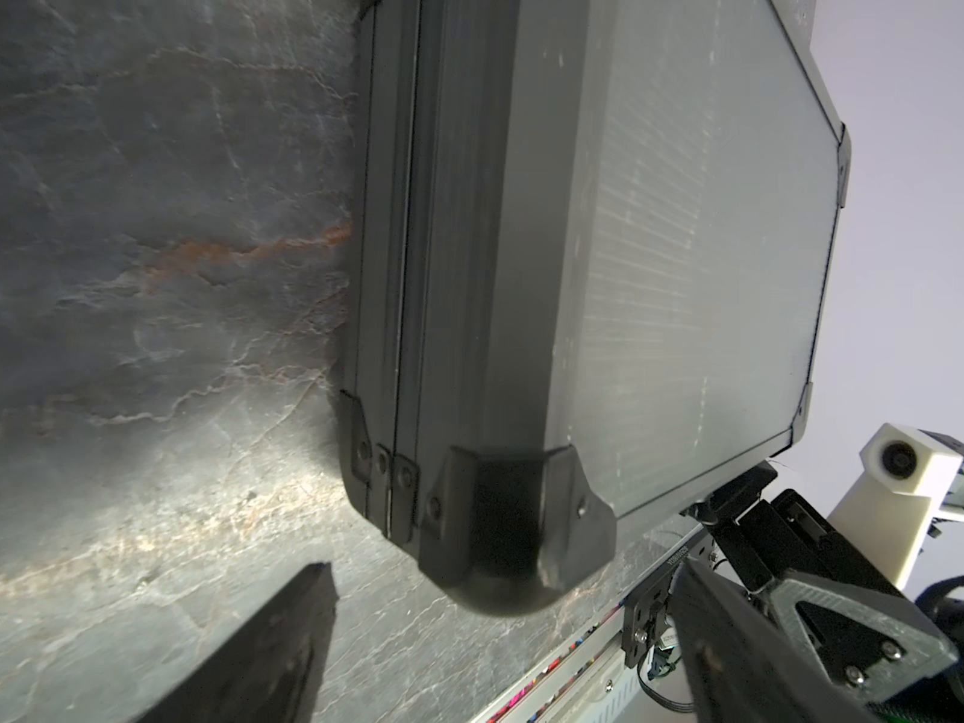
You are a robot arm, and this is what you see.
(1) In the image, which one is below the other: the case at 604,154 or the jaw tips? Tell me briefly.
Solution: The jaw tips appear below the case at 604,154 in the image.
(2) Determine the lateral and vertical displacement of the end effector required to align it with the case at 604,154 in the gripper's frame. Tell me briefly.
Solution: Go 2.7 cm right and 8.4 cm up.
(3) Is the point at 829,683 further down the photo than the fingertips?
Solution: Yes.
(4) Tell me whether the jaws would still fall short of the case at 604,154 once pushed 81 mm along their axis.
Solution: no
